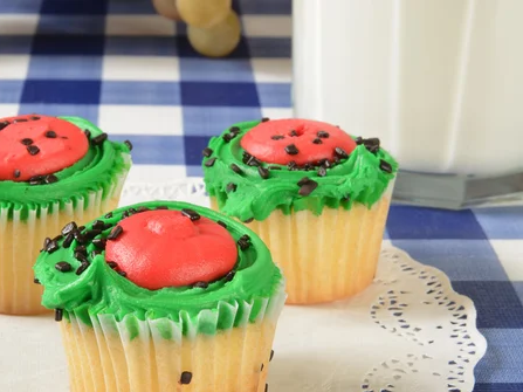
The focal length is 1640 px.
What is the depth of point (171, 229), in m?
0.462
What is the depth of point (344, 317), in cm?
51.5
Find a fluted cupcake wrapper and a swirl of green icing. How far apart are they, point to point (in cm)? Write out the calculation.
Fluted cupcake wrapper: at (170, 372), depth ≈ 44.9 cm
Swirl of green icing: at (165, 300), depth ≈ 44.3 cm
Difference in the image plane ≈ 2.0 cm
Depth difference = 44.9 − 44.3 = 0.6 cm
Straight-line distance = √(difference in the image plane² + depth difference²) = √(2.0² + 0.6²) = 2.1 cm
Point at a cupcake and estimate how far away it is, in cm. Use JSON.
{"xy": [163, 321], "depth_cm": 43.9}
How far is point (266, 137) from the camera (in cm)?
53.1
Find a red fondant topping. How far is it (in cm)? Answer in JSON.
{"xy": [171, 249], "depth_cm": 45.5}
